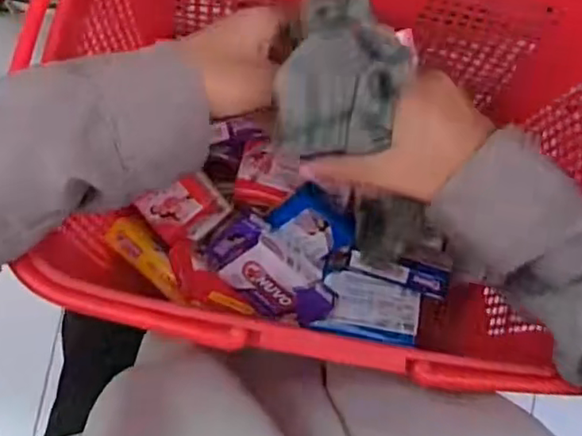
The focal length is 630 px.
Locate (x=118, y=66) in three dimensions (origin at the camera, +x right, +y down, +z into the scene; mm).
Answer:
(-84, -74, 307)

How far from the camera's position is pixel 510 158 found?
1.170 ft

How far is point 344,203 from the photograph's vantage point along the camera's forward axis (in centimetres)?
49.9

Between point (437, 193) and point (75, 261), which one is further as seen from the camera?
point (75, 261)

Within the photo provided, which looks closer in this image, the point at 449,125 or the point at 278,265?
the point at 449,125

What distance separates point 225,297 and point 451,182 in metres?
0.197

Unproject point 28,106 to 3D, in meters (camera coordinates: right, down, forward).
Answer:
(-0.120, -0.051, 0.286)

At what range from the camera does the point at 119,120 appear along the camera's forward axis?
12.18 inches

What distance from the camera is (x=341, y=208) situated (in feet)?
1.640

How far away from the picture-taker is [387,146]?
1.227 feet

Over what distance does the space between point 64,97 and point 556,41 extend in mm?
360

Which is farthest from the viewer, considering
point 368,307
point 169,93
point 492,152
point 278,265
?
point 368,307

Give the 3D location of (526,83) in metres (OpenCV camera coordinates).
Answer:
(0.191, -0.109, 0.519)

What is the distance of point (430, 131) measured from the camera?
37.2 centimetres

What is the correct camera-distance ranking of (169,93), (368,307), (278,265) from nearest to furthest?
(169,93) → (278,265) → (368,307)

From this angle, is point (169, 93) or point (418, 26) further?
point (418, 26)

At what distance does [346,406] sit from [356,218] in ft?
0.567

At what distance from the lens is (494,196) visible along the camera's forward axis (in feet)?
1.181

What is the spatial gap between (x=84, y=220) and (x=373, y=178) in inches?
9.59

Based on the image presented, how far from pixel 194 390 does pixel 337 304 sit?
0.187m

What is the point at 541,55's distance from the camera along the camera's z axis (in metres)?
0.489

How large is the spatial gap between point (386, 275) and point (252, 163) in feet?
0.461

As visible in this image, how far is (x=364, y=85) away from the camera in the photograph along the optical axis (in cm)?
34.1
